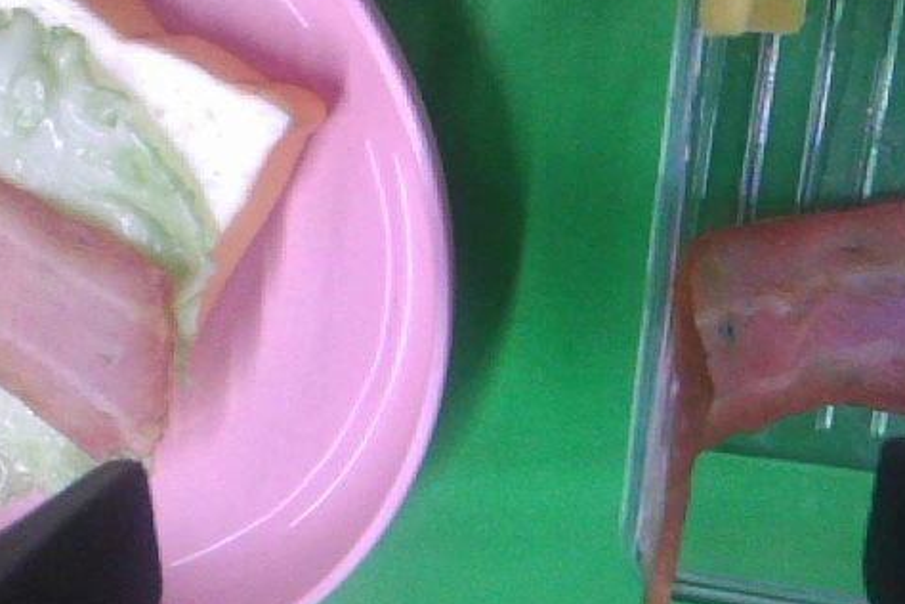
Pushing the bacon at x=854, y=327 over toward the sandwich at x=44, y=230: right or left, camera view?
left

From the camera's view, can you rule out the sandwich at x=44, y=230 being to the right of the bacon at x=854, y=327?
yes

